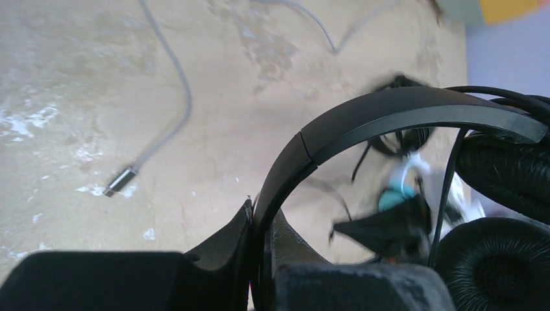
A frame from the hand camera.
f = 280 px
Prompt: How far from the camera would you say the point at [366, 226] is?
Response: 38.1 cm

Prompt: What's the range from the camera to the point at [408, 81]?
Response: 56.8 cm

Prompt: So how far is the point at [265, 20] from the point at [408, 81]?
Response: 31.8 cm

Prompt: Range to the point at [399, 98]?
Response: 8.6 cm

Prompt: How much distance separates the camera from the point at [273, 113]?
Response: 47.4 cm

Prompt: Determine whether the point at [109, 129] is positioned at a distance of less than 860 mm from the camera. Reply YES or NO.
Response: YES

